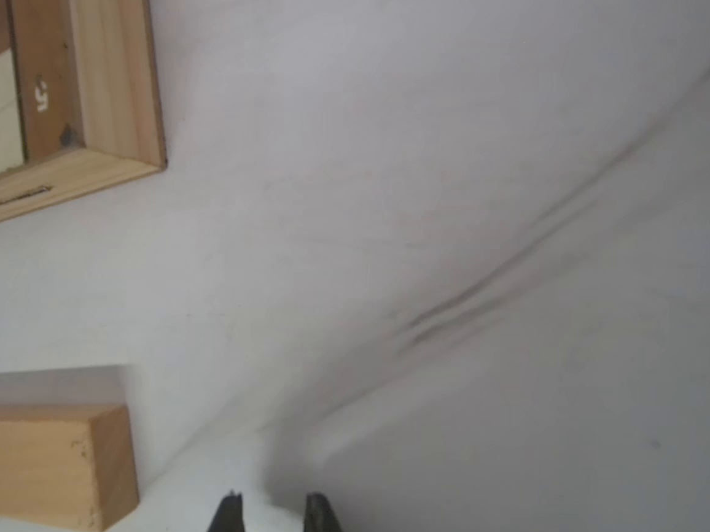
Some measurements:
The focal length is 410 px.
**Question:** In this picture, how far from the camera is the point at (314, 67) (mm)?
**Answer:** 95mm, roughly.

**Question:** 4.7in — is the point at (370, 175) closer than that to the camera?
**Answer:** Yes

